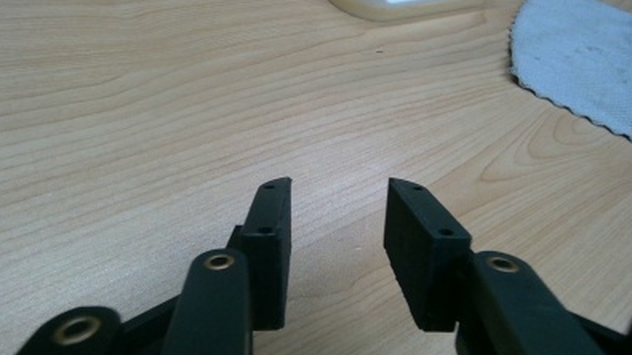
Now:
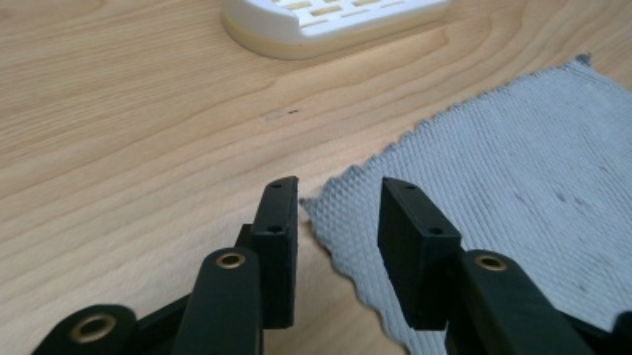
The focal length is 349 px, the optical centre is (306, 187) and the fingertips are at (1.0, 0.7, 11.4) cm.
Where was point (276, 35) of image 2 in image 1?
out of view
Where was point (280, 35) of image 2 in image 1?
out of view
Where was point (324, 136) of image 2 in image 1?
[401, 68]
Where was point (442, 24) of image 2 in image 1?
[481, 9]
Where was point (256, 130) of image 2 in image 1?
[356, 59]
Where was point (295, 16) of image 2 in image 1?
out of view
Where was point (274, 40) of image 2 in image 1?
[364, 3]
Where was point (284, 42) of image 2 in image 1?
[371, 5]
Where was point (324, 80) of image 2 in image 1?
[398, 35]
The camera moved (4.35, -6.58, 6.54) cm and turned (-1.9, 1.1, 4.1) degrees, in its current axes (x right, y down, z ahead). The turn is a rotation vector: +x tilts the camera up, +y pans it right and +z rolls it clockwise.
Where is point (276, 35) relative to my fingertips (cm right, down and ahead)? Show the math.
Same point in image 1: out of view, so can't triangulate
Depth by eye ≈ 17.3 cm
Right of the camera = (x − centre x) × depth ÷ focal length = (276 − 306) × 17.3 ÷ 349 = -1.5 cm
Down from the camera = (y − centre y) × depth ÷ focal length = (35 − 187) × 17.3 ÷ 349 = -7.5 cm
Offset = (right, down, depth) − fingertips = (-1.5, -7.5, 17.3) − (1.0, 0.7, 11.4) = (-2.5, -8.2, 5.9) cm
If I closed now, would that point be between the fingertips? no
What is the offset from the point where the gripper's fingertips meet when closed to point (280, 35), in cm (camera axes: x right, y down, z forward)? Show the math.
Same point in image 1: out of view, so can't triangulate
Depth by eye ≈ 17.3 cm
Right of the camera = (x − centre x) × depth ÷ focal length = (280 − 306) × 17.3 ÷ 349 = -1.3 cm
Down from the camera = (y − centre y) × depth ÷ focal length = (35 − 187) × 17.3 ÷ 349 = -7.5 cm
Offset = (right, down, depth) − fingertips = (-1.3, -7.5, 17.3) − (1.0, 0.7, 11.4) = (-2.3, -8.2, 5.9) cm
If I closed now, would that point be between the fingertips? no
